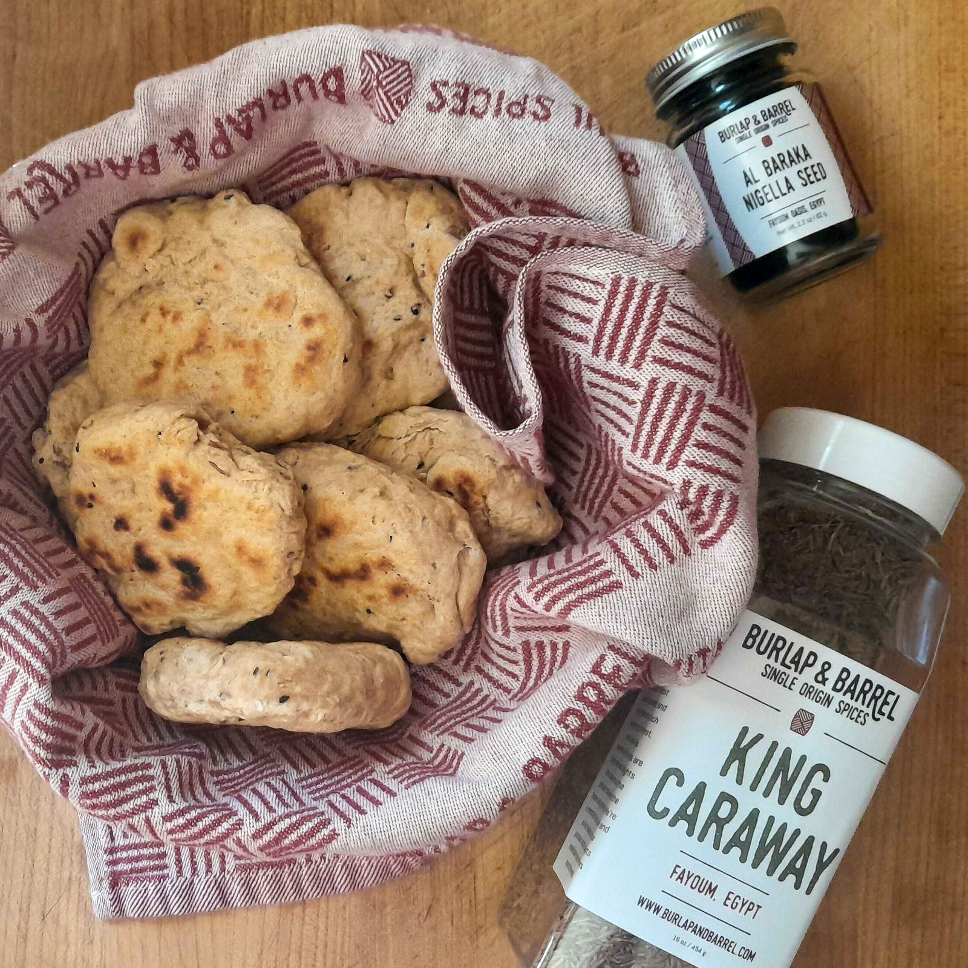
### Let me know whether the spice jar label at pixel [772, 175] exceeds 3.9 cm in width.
yes

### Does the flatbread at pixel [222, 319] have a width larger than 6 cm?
yes

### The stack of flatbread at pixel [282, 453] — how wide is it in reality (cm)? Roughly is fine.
The width of the stack of flatbread at pixel [282, 453] is 16 cm.

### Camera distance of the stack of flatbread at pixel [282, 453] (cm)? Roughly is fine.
The range from the camera to the stack of flatbread at pixel [282, 453] is 41 cm.

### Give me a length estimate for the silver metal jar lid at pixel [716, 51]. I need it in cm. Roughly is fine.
The length of the silver metal jar lid at pixel [716, 51] is about 5 cm.

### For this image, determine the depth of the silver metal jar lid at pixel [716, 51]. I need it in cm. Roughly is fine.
The range from the camera to the silver metal jar lid at pixel [716, 51] is 43 cm.

